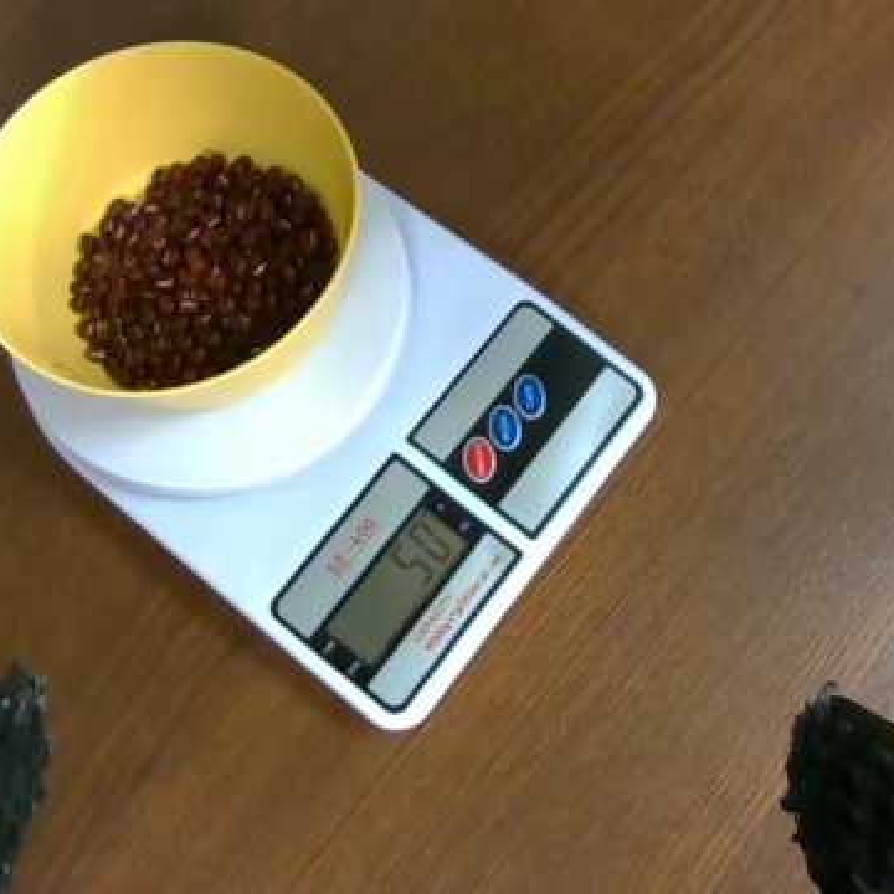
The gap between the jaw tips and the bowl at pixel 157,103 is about 244 millimeters.
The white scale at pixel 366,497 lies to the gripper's left.
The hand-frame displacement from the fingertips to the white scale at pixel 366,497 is 22 millimeters left, 64 millimeters down and 168 millimeters forward.
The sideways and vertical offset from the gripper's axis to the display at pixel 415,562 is 5 millimeters left and 81 millimeters down.
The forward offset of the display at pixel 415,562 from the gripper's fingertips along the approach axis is 156 millimeters.
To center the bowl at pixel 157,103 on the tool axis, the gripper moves 91 millimeters left and 58 millimeters up.
